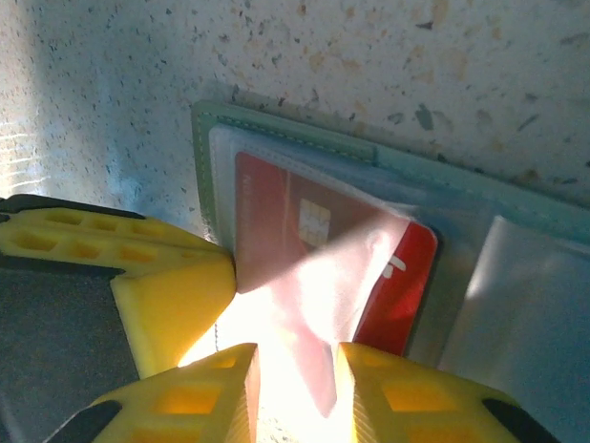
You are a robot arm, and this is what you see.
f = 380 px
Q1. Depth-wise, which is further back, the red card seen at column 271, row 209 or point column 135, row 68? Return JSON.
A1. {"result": "point column 135, row 68"}

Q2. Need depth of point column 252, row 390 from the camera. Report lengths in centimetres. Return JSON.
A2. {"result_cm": 8.0}

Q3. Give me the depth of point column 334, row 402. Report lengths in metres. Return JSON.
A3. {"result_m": 0.108}

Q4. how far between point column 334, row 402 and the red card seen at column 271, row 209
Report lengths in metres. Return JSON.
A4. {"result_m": 0.059}

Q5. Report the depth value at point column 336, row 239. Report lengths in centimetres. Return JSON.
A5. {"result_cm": 8.4}

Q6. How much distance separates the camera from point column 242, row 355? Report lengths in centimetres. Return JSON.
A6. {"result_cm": 8.1}

